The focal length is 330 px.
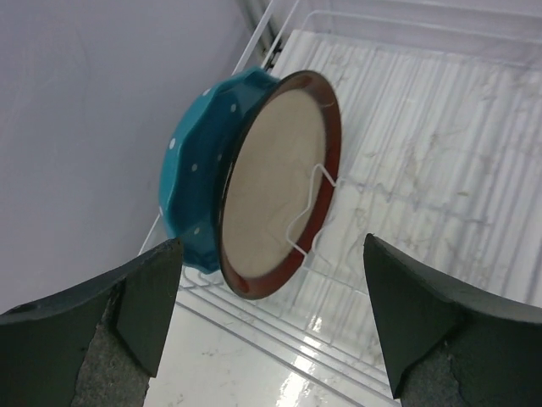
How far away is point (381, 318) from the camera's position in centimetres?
12.4

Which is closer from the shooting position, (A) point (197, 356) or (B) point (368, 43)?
(A) point (197, 356)

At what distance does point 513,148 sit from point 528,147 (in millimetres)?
14

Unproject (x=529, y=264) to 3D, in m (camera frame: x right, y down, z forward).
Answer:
(0.251, 0.059, 0.325)

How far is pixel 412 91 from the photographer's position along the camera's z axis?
413 millimetres

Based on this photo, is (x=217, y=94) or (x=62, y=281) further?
(x=62, y=281)

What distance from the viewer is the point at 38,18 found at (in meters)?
0.258

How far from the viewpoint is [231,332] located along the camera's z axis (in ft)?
1.254

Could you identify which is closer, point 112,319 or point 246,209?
point 112,319

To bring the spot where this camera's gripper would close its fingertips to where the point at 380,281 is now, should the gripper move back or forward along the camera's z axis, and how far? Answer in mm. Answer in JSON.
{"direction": "back", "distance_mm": 24}

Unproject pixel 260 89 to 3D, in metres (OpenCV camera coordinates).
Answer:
(-0.014, -0.106, 0.304)

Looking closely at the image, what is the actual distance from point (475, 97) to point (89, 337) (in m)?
0.449

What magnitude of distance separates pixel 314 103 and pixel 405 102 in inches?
6.91

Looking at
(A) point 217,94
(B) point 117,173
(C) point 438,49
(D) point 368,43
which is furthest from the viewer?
(D) point 368,43

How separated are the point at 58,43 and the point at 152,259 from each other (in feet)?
0.867

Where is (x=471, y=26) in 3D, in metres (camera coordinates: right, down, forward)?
(0.217, -0.197, 0.364)

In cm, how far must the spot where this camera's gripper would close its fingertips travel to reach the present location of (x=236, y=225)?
10.8

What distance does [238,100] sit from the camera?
28.5 centimetres

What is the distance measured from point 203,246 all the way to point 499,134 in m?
0.344

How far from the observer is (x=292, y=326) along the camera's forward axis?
36.8 cm

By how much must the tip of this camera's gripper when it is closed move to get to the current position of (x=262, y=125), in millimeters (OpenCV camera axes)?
(-8, -76, 90)

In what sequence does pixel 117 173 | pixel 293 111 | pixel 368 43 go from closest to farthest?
pixel 293 111, pixel 117 173, pixel 368 43

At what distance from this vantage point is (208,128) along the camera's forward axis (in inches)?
10.32

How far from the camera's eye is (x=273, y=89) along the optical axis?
228 millimetres

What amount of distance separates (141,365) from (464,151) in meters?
0.389

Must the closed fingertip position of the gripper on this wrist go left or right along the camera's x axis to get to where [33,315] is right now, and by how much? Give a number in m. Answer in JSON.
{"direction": "left", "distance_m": 0.048}

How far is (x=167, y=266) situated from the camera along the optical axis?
128 mm
